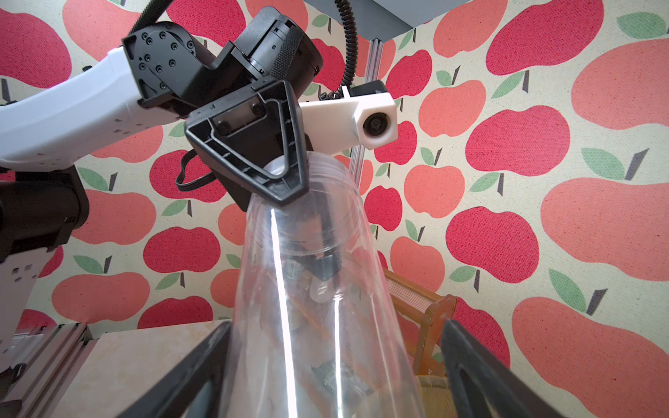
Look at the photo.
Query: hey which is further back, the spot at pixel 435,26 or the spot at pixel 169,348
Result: The spot at pixel 435,26.
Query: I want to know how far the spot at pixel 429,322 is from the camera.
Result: Roughly 13.1 in.
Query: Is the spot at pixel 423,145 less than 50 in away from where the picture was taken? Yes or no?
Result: Yes.
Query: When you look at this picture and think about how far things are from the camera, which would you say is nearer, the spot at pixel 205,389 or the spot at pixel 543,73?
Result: The spot at pixel 205,389.
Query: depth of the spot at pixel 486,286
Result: Roughly 19.9 in.
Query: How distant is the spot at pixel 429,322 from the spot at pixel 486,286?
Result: Roughly 10.2 in.
